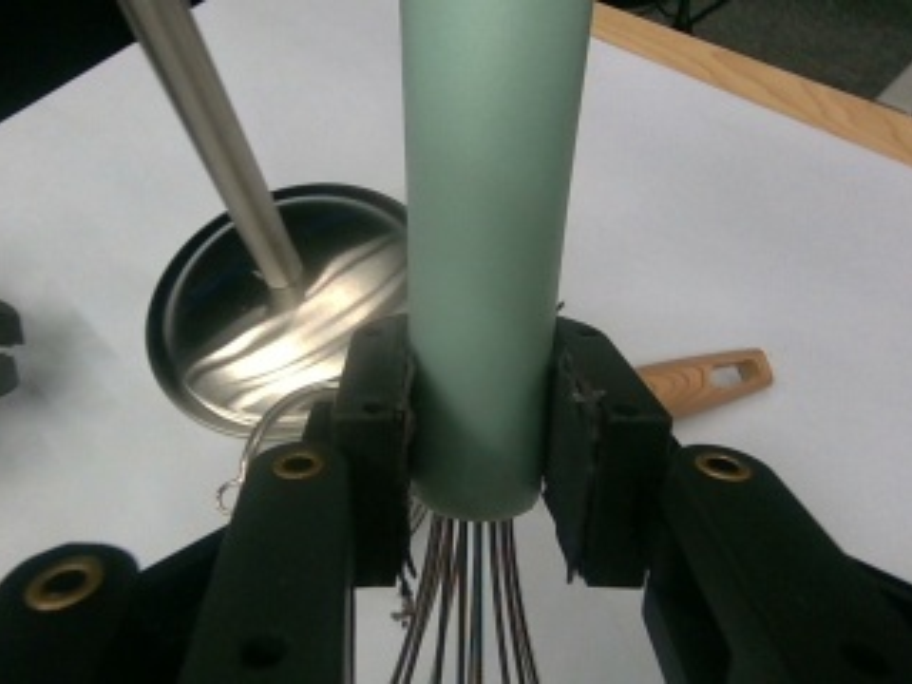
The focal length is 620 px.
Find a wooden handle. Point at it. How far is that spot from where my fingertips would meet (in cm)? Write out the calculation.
Where the fingertips would meet: pixel (461, 377), depth ≈ 11.2 cm
Wooden handle: pixel (696, 383), depth ≈ 23.9 cm
Ahead = object depth - fingertip depth = 23.9 - 11.2 = 12.7 cm
Right of the fingertips ≈ 10.1 cm
Down from the fingertips ≈ 1.0 cm
Straight-line distance = √(ahead² + right² + down²) = √(12.7² + 10.1² + 1.0²) = 16.3 cm
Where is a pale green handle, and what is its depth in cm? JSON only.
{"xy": [494, 49], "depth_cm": 7.2}
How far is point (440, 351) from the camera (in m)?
0.090
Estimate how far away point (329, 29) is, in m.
0.416
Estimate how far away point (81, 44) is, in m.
1.135
